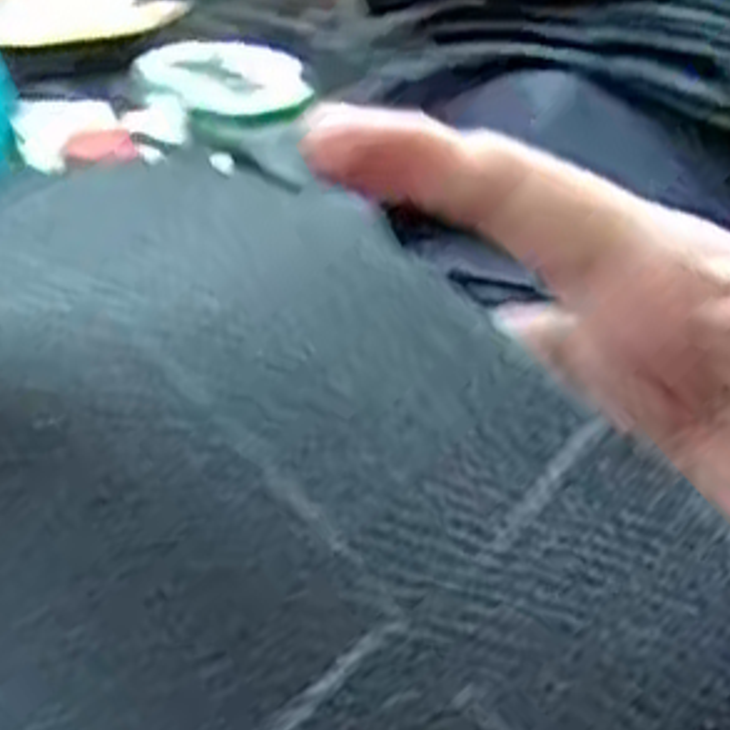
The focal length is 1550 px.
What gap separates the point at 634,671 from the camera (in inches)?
10.52

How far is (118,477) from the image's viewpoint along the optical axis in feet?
0.795

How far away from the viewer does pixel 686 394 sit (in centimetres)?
33.4

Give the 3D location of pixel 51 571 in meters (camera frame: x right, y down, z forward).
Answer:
(-0.048, 0.032, 0.235)

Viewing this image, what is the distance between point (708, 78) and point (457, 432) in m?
0.467

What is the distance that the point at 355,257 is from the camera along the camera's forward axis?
1.000 feet

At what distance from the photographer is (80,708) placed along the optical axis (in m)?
0.229

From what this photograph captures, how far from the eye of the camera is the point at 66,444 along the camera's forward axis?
24.1 cm

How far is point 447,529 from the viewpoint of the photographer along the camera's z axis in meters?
0.266

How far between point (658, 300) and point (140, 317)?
4.67 inches

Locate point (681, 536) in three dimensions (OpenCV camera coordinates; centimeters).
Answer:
(5.7, 3.1, 28.4)

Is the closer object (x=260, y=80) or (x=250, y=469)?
(x=250, y=469)

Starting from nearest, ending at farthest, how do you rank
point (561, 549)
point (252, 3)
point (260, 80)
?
point (561, 549)
point (260, 80)
point (252, 3)

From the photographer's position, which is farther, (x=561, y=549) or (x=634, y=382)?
(x=634, y=382)

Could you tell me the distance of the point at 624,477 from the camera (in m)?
0.288

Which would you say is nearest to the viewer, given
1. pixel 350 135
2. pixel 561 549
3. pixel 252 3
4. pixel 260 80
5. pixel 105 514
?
pixel 105 514

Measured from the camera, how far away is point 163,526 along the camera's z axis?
241 mm

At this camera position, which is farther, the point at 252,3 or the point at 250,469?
the point at 252,3

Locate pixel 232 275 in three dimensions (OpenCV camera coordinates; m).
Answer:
(-0.024, -0.016, 0.283)

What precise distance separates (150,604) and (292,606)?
0.023m

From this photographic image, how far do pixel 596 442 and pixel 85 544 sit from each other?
0.102m

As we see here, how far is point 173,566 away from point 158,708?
22 millimetres

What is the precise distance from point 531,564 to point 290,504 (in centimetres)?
4.6
